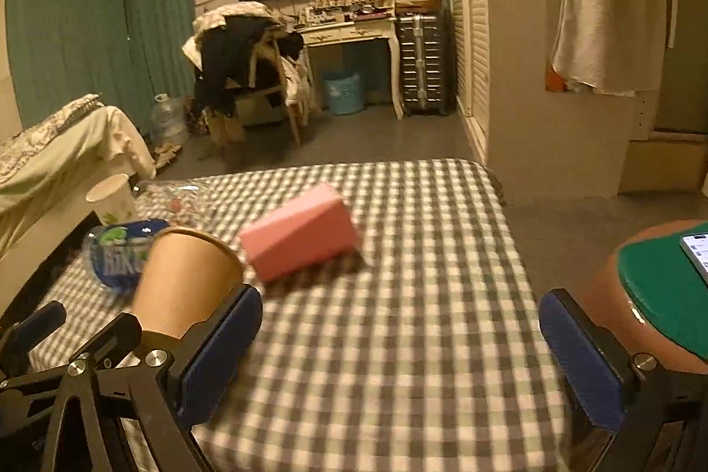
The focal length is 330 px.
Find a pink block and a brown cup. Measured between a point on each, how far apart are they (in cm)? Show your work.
Pink block: at (310, 230), depth ≈ 27.0 cm
Brown cup: at (190, 269), depth ≈ 18.9 cm
Gap in the image plane ≈ 7.1 cm
Depth gap = 27.0 - 18.9 = 8.1 cm
Distance = √(gap in the image plane² + depth gap²) = √(7.1² + 8.1²) = 10.8 cm
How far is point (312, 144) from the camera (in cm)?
201.0
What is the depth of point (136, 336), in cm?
11.8
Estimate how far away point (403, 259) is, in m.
0.291
